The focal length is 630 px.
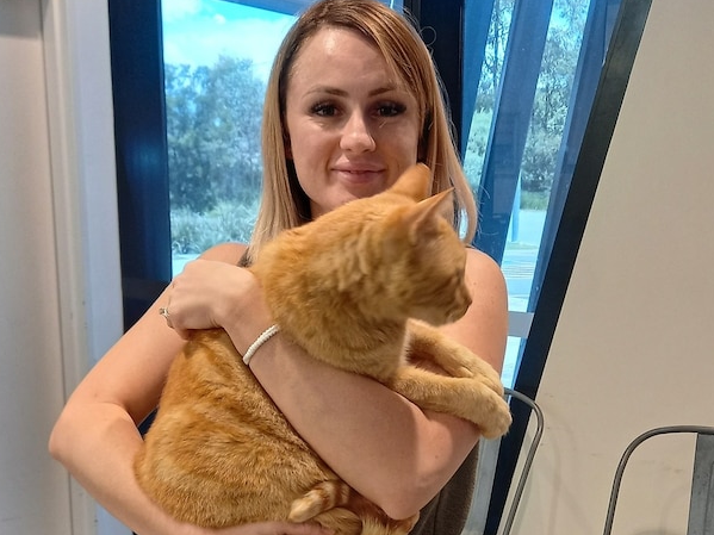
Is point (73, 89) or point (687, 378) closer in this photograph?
point (687, 378)

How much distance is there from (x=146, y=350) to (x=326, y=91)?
22.5 inches

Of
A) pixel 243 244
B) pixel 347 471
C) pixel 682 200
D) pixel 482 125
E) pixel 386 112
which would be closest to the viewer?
pixel 347 471

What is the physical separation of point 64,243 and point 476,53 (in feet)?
6.05

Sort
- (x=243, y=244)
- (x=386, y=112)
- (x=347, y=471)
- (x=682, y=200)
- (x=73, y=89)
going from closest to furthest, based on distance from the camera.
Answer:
(x=347, y=471), (x=386, y=112), (x=243, y=244), (x=682, y=200), (x=73, y=89)

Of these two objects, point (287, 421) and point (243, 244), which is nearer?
point (287, 421)

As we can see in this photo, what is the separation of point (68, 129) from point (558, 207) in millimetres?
1846

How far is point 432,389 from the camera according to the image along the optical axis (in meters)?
0.88

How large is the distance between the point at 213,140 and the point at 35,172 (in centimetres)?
72

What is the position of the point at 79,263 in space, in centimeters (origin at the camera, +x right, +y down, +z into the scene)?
(-105, -1, 238)

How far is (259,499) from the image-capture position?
2.75 feet

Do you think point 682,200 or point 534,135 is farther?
point 534,135

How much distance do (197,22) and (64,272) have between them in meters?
1.15

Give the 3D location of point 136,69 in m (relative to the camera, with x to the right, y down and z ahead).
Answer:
(-0.86, -0.77, 2.47)

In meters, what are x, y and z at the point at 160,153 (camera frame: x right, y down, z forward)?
(-0.80, -0.47, 2.57)

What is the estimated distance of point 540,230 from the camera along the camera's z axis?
2.49m

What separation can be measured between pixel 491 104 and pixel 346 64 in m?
1.70

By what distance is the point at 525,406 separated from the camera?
7.61 feet

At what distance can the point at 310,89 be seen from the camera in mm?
1132

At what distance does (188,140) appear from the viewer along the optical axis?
106 inches

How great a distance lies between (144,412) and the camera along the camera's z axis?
117cm

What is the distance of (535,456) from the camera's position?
7.41 feet

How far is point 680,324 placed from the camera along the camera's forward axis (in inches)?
73.5
